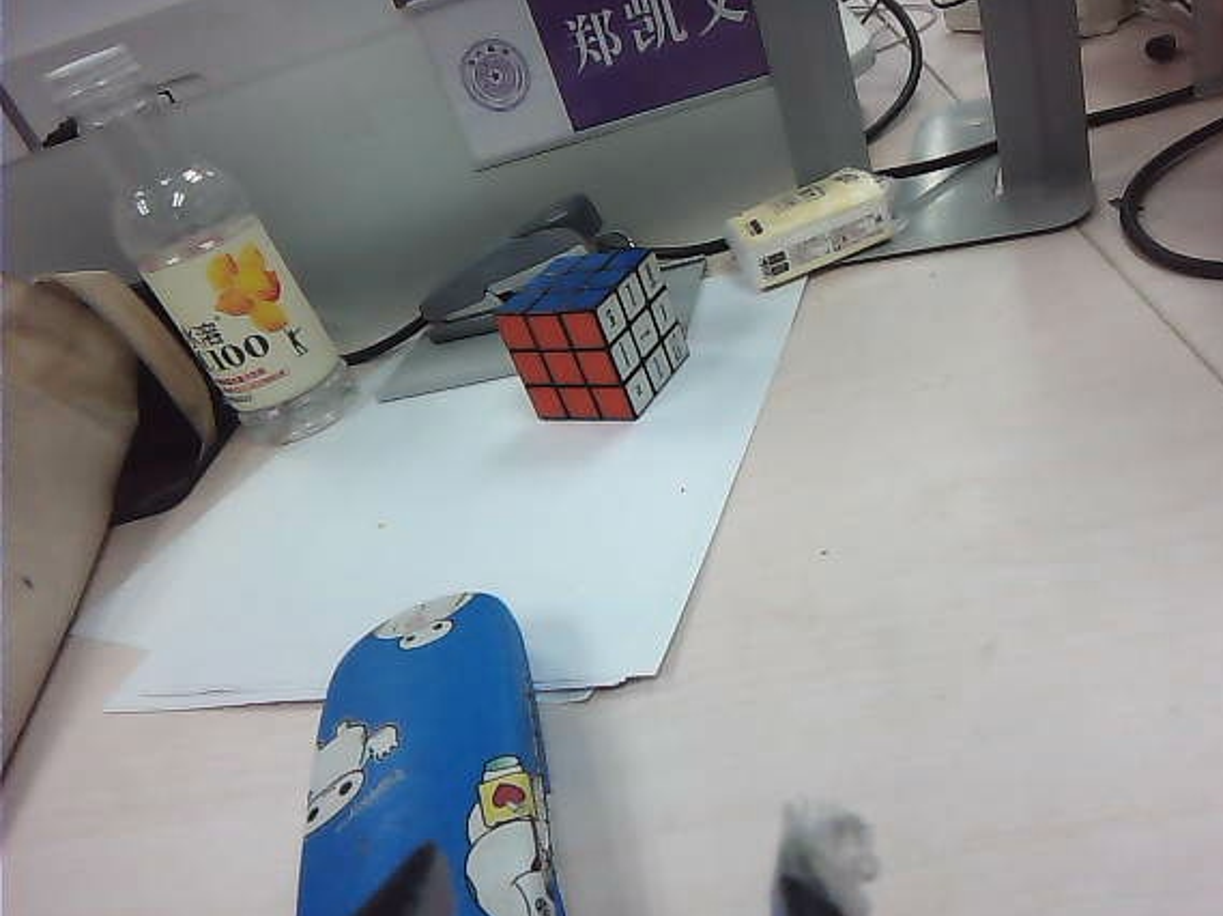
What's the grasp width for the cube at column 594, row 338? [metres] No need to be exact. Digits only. 0.08
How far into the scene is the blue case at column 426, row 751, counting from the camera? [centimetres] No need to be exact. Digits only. 26
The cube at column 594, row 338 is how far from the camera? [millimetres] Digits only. 420
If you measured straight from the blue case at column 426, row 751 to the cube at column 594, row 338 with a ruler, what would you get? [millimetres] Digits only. 212
